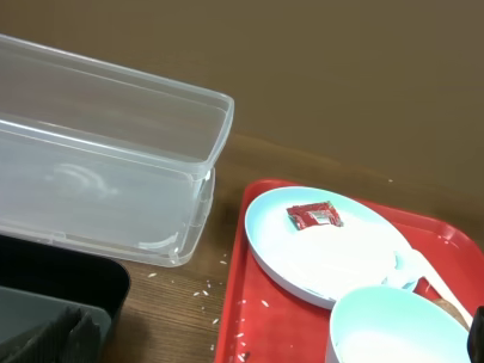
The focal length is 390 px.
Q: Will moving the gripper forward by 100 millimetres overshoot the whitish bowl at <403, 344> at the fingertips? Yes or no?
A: no
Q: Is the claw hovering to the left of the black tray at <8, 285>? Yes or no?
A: no
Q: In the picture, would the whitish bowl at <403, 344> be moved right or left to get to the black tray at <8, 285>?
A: left
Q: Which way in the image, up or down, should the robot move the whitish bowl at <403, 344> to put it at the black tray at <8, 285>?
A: up
